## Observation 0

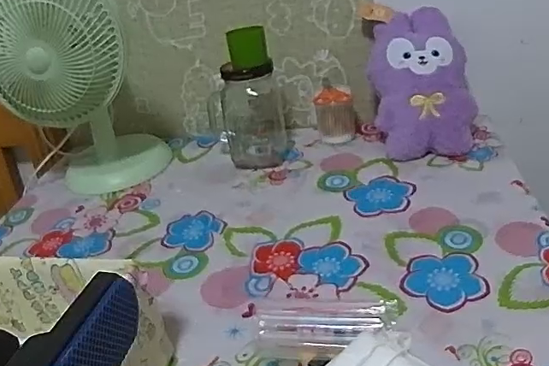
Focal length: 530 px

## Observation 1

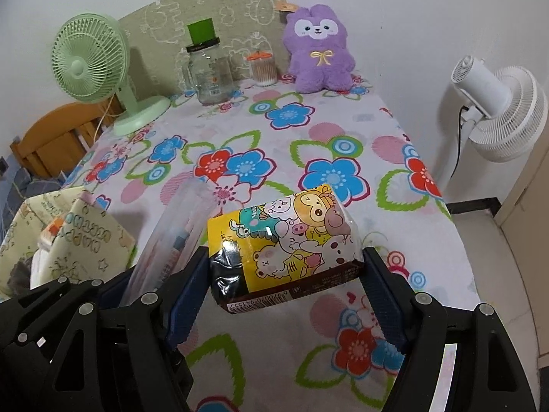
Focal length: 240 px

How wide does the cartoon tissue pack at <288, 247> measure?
5.0 centimetres
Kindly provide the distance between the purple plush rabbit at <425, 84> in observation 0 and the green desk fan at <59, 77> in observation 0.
47.0 centimetres
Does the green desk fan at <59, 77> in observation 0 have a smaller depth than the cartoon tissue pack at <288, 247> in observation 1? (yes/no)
No
